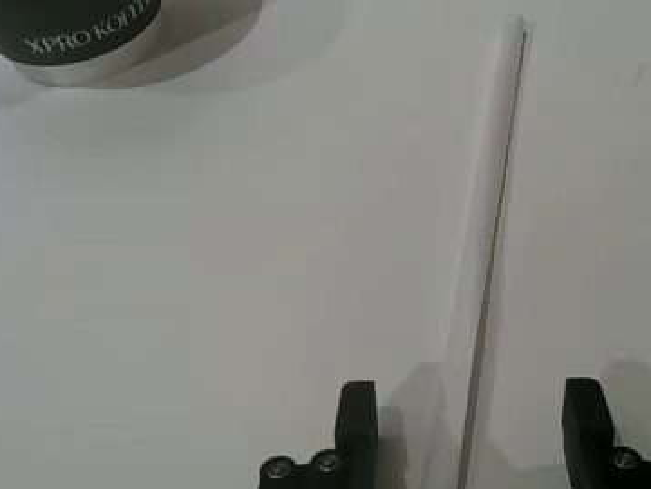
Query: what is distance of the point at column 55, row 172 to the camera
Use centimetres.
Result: 25.6 cm
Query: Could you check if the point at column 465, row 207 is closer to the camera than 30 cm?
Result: Yes
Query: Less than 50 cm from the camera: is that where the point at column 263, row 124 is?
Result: Yes
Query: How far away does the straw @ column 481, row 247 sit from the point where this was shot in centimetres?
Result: 20.6 cm
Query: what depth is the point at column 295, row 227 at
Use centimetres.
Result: 22.5 cm
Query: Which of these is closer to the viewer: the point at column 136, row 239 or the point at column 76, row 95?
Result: The point at column 136, row 239
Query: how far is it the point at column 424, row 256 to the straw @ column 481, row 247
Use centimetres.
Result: 1.7 cm
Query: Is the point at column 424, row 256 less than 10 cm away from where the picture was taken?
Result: No
